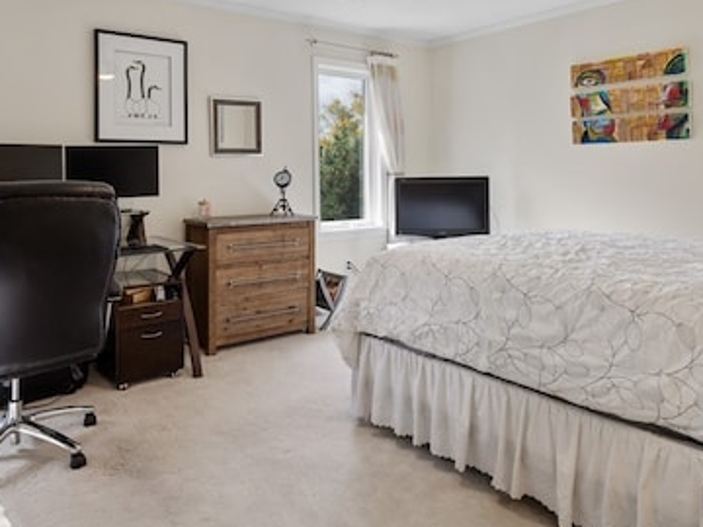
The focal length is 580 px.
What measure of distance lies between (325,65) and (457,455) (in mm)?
3538

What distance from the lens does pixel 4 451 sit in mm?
2503

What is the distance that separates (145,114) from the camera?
3837 mm

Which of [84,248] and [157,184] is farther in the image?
[157,184]

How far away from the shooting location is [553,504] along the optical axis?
2128 millimetres

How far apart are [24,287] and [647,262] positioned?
2461 millimetres

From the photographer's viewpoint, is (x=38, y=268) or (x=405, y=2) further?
(x=405, y=2)

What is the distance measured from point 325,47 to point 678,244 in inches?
124

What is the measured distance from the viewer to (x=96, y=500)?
2.17m

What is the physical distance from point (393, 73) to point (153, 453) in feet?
13.0

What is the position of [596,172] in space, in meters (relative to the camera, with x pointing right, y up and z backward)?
(1.86, 0.71, -4.47)

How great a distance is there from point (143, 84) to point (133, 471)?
8.43 feet

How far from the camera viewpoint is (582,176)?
14.9 feet

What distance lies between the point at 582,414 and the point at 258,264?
2568 millimetres

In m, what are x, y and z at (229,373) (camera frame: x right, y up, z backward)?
(-0.76, -0.66, -3.56)

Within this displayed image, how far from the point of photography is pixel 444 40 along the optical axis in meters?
5.43

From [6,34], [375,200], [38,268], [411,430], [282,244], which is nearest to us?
[38,268]

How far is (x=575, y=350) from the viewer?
201cm

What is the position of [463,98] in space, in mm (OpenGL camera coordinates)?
(1047, 1569, -5377)

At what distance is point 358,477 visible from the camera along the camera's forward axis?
239 centimetres

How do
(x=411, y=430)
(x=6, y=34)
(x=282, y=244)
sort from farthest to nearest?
1. (x=282, y=244)
2. (x=6, y=34)
3. (x=411, y=430)

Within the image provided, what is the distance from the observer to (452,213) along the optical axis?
5057 mm
